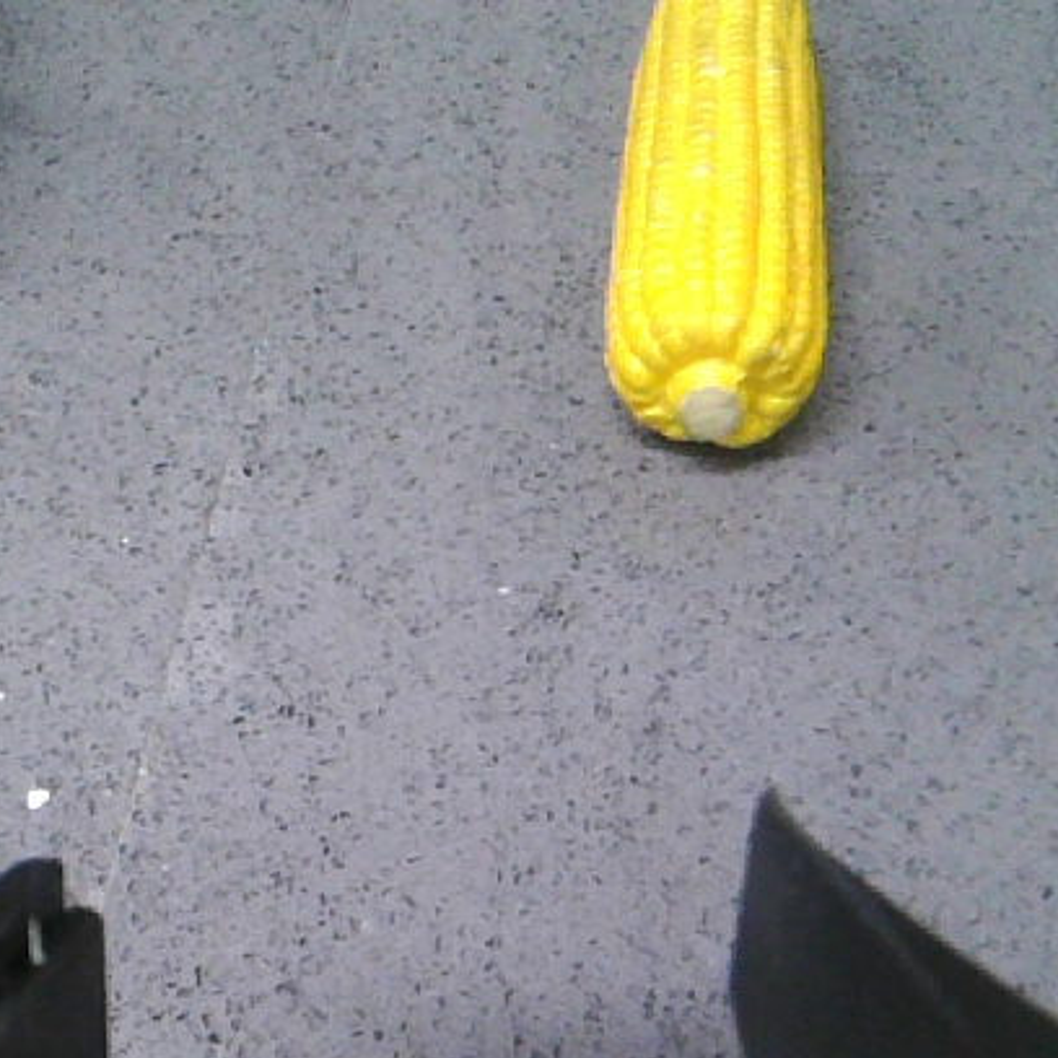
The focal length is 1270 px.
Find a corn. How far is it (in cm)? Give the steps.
Pixel: (719, 232)
Opposite edges: (615, 223), (823, 223)
Size in the image = 823 - 615 = 208 px
Real size ≈ 4.7 cm
Distance = focal length · real size / size in the image = 1270 · 4.7 / 208 = 28.7 cm
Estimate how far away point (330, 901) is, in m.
0.261
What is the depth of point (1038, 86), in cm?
37.0
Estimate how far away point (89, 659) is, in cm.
29.3
